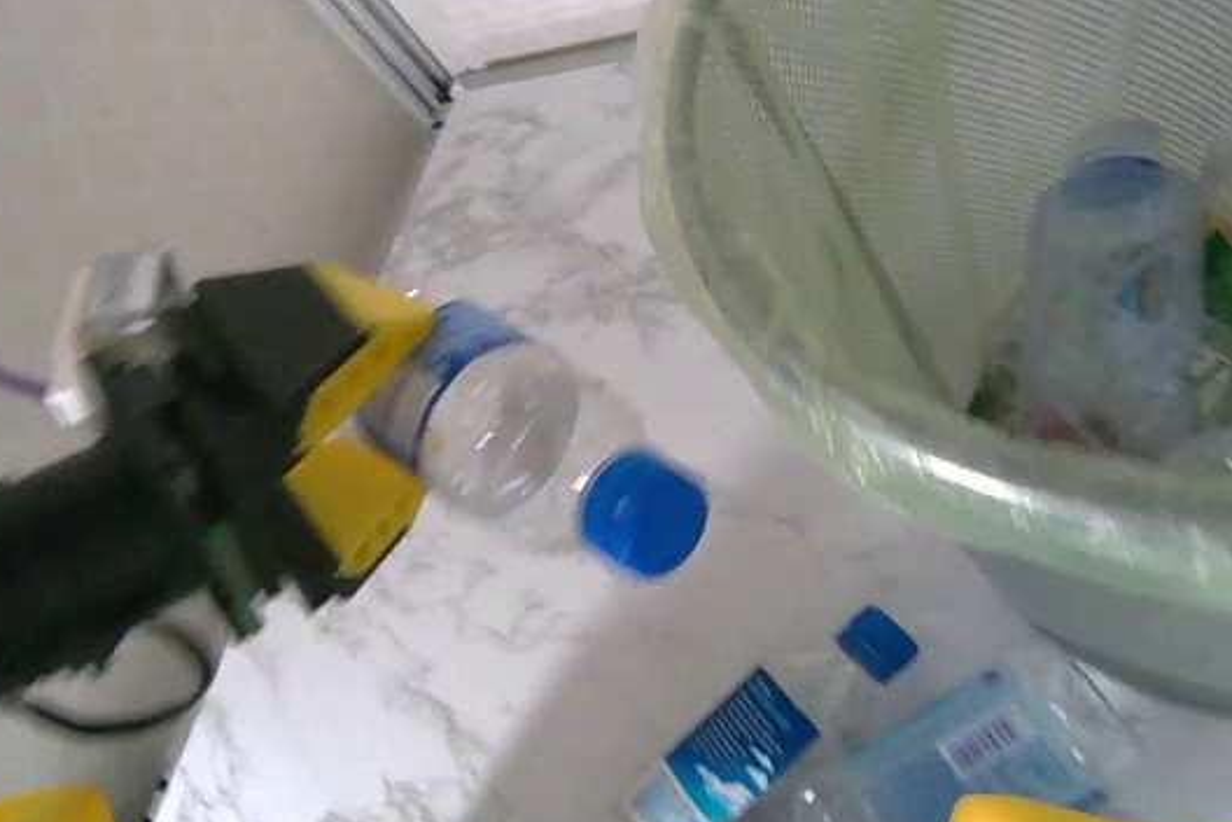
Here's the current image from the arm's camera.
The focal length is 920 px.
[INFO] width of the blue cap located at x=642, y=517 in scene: 3.1 centimetres
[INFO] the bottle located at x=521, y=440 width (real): 4.9 centimetres
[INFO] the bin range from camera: 29.5 centimetres
